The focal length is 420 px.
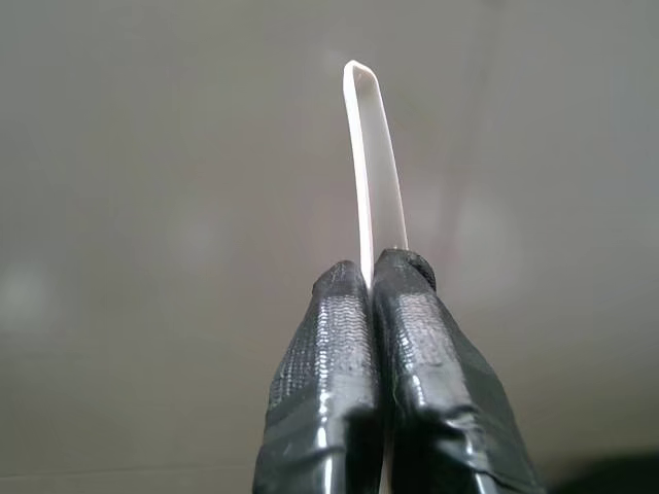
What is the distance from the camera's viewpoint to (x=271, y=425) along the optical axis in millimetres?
60

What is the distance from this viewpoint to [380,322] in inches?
2.75

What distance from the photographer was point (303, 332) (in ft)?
0.223

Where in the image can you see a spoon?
(373, 165)

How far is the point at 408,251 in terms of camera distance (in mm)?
97

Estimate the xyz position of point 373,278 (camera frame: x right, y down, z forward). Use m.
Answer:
(0.009, 0.007, 0.084)

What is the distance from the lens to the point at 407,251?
3.80 inches

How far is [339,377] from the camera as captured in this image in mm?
59

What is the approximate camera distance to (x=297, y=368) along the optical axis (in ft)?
0.202

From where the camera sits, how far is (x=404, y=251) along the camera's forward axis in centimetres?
9.7
